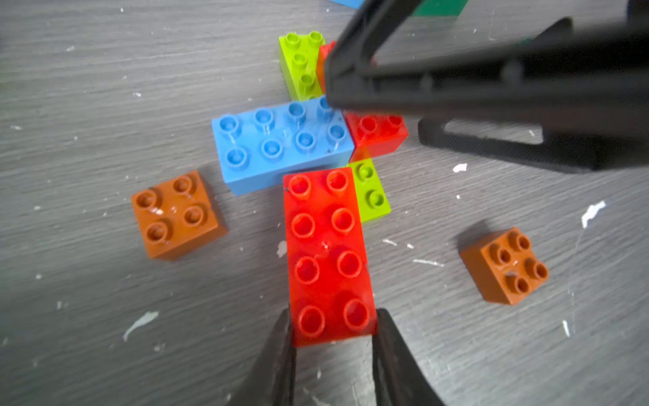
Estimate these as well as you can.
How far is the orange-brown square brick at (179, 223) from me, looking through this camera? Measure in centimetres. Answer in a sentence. The range from the camera to the orange-brown square brick at (179, 223) is 10.7cm.
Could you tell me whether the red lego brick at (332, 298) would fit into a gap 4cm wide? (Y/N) Y
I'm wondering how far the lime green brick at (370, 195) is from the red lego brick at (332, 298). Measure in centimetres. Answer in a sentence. The direct distance between the red lego brick at (332, 298) and the lime green brick at (370, 195) works out to 5.9cm.
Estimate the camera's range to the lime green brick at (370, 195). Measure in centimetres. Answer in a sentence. Seen from the camera, the lime green brick at (370, 195) lies at a depth of 12.5cm.
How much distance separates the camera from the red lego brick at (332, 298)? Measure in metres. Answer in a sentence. The estimated depth of the red lego brick at (332, 298) from the camera is 0.083m.
